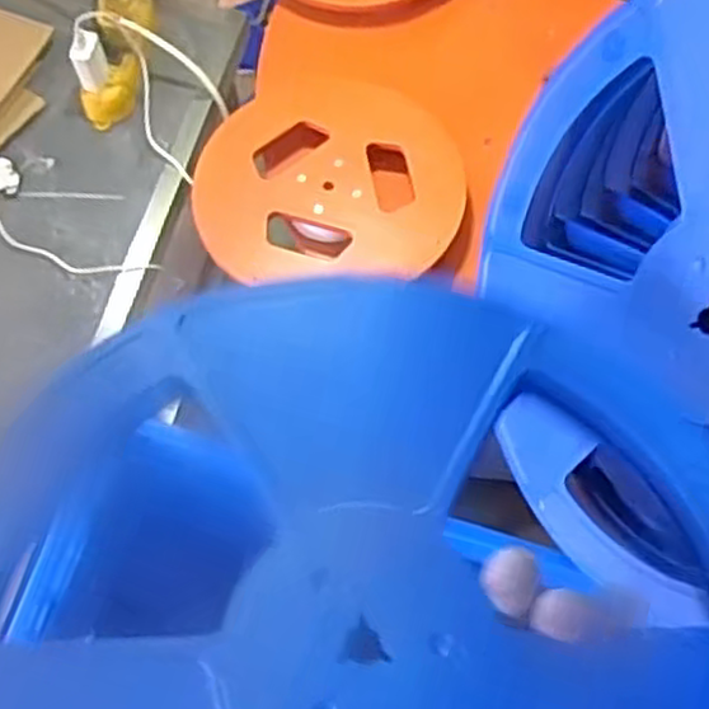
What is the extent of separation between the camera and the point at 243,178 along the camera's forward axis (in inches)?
36.16

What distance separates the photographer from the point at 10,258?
976mm

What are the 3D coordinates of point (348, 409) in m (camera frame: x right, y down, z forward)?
(-0.002, 0.023, 0.357)

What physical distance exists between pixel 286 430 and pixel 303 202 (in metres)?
0.579

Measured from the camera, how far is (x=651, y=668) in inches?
11.81

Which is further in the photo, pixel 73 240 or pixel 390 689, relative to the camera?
pixel 73 240

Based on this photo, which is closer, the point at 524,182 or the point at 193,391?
the point at 193,391

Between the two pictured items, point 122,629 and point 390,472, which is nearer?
point 122,629

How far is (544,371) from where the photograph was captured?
366mm

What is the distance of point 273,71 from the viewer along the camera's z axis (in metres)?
0.969

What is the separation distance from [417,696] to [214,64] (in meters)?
0.984

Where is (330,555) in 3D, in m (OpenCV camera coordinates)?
(-0.009, 0.075, 0.321)

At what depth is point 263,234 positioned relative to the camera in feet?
2.885

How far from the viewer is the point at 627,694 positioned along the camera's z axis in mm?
296

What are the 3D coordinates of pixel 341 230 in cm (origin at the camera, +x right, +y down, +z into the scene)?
(-1.3, -12.3, 89.2)

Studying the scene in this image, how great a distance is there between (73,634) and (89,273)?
0.715m

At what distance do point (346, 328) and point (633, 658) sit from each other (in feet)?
0.577

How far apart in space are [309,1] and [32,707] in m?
0.906

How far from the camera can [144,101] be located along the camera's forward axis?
1084 millimetres

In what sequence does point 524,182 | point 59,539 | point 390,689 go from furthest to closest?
point 524,182
point 59,539
point 390,689

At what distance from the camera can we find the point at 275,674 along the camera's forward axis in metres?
0.296

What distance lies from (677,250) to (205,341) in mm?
234

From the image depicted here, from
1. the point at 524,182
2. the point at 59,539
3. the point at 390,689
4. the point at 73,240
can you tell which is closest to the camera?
the point at 390,689
